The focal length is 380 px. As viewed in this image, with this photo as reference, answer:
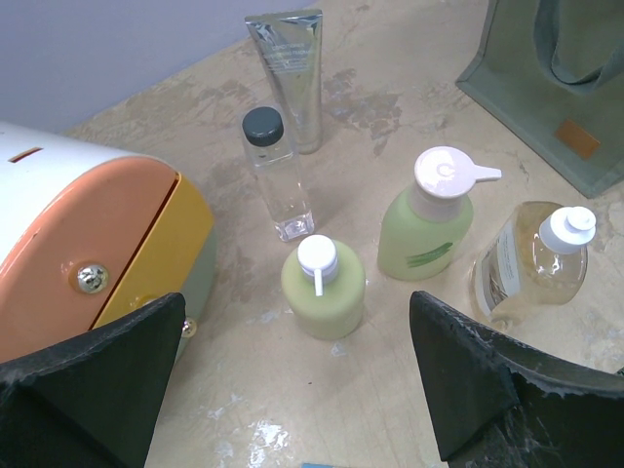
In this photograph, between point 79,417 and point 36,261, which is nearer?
point 79,417

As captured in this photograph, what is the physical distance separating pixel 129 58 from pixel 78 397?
0.64 m

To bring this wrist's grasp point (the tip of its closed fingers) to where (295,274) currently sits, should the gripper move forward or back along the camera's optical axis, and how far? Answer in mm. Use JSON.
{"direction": "forward", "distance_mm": 179}

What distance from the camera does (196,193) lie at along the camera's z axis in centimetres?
35.0

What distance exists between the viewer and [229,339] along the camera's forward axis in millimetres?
436

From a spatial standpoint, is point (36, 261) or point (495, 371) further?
point (36, 261)

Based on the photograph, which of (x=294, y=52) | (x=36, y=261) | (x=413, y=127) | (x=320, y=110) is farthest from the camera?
(x=413, y=127)

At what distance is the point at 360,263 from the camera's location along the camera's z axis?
34.4 cm

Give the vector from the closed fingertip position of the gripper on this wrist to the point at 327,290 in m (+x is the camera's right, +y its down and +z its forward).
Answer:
(0.017, 0.019, 0.168)

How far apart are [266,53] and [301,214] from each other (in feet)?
0.57

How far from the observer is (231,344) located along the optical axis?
0.43m

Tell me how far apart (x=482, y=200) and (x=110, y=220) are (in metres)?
0.42

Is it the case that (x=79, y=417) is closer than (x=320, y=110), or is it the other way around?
(x=79, y=417)

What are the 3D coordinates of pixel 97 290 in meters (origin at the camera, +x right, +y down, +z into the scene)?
(-0.146, 0.035, 0.250)

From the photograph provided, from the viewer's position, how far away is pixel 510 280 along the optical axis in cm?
32.0

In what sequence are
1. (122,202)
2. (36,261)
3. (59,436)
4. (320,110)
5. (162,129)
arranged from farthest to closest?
(162,129)
(320,110)
(122,202)
(36,261)
(59,436)

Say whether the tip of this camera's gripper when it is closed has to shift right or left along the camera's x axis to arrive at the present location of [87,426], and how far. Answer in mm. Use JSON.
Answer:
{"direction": "left", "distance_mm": 43}

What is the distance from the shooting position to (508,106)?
52.2cm

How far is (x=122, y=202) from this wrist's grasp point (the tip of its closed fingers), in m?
0.19

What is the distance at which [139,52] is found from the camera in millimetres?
582

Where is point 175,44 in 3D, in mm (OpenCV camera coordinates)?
(-227, -309, 602)

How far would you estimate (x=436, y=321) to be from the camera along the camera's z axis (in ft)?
0.39

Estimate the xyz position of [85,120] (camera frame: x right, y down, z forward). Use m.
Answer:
(-0.374, -0.189, 0.606)

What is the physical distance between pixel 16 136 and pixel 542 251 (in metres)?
0.41

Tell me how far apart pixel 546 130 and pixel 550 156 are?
0.116ft

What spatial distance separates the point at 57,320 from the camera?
0.799ft
